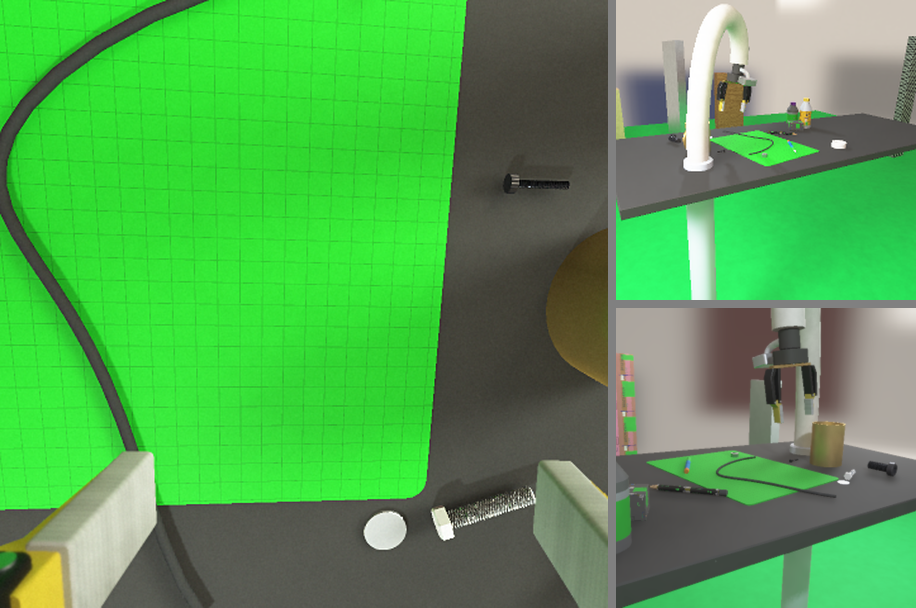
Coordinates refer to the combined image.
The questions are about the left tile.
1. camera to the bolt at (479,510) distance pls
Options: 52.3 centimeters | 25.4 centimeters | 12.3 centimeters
25.4 centimeters
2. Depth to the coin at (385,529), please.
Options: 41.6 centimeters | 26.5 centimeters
26.5 centimeters
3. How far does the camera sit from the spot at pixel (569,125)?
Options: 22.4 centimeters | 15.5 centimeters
22.4 centimeters
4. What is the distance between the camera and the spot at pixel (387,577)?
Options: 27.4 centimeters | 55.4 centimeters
27.4 centimeters
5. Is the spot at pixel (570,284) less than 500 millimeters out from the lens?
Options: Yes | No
Yes
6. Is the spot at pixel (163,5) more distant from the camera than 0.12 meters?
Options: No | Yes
Yes
